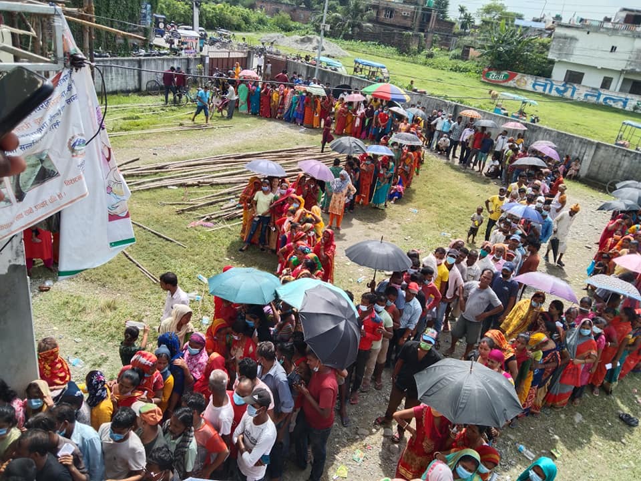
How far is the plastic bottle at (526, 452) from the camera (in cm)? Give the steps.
Endpoints: (517, 445), (534, 459)
Physical size ≈ 27.7 cm
Apparent size = √((534 - 517)² + (459 - 445)²) = 22 px
Focal length ≈ 480 px
Depth = focal length · physical size / apparent size = 480 · 27.7 / 22 = 604.4 cm
